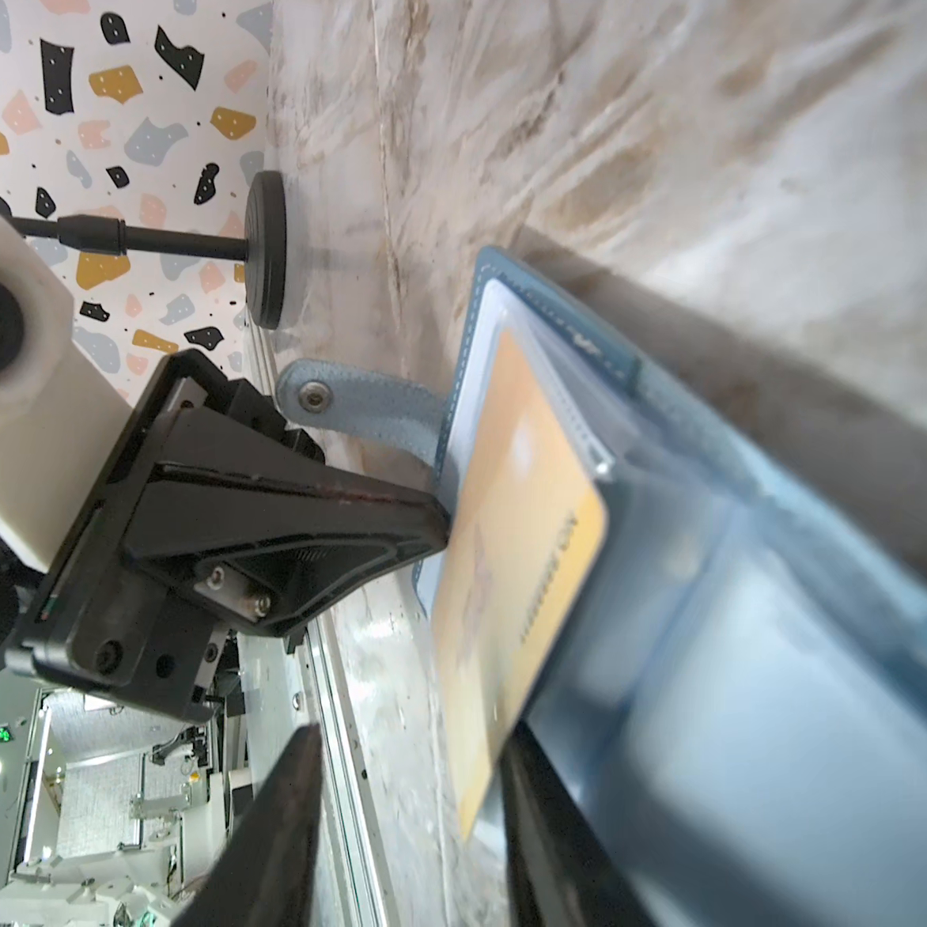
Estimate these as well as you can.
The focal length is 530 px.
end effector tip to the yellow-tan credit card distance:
45 millimetres.
